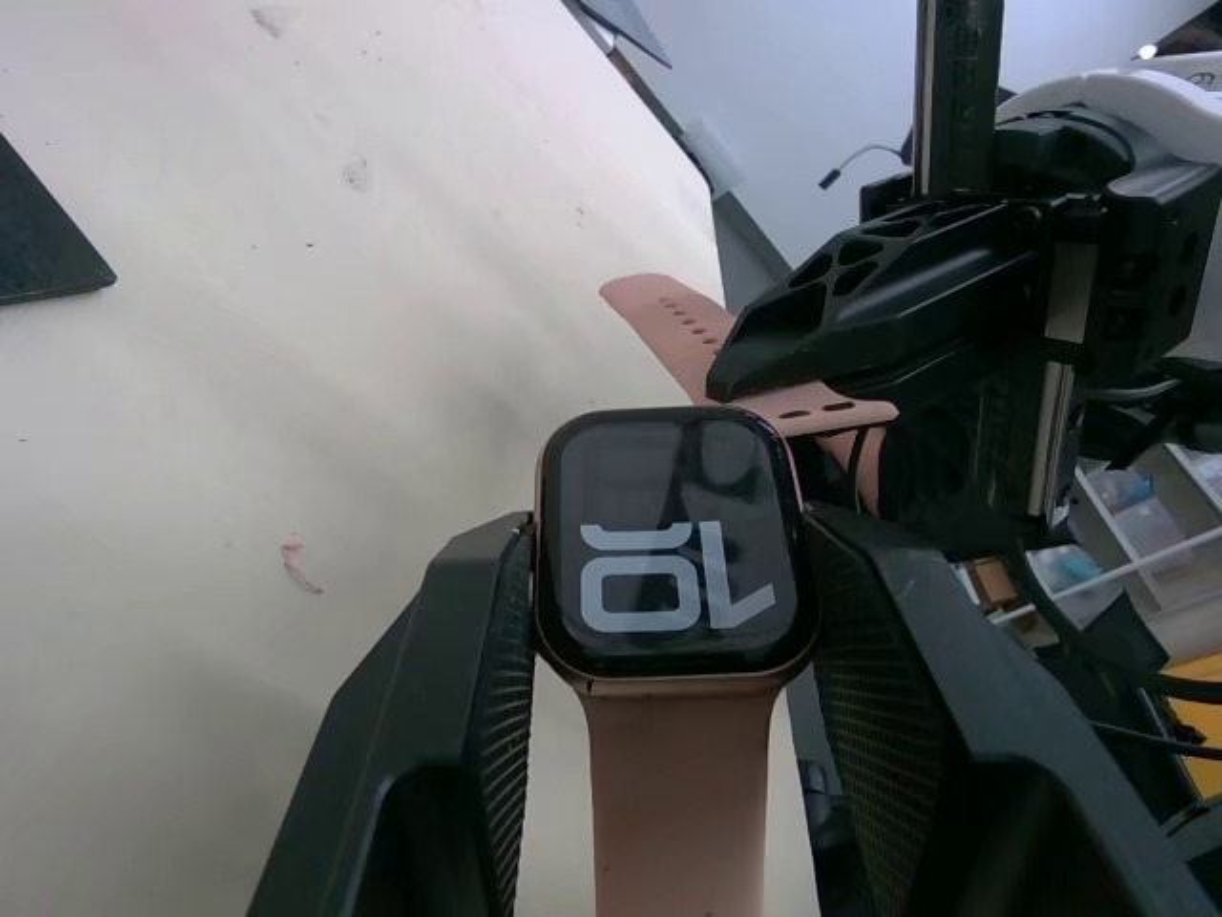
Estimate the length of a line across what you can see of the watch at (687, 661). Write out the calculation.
True span ≈ 2.9 cm
Opposite edges: (548, 661), (804, 661)
Apparent span = 804 - 548 = 256 px
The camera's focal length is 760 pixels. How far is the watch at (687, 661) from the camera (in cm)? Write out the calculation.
Depth = focal length * true span / apparent span = 760 * 2.9 / 256 = 8.6 cm
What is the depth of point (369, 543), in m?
0.153
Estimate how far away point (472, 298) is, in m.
0.236
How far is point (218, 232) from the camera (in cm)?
16.5
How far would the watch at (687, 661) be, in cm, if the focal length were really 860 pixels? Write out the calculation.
Depth = focal length * true span / apparent span = 860 * 2.9 / 256 = 9.7 cm
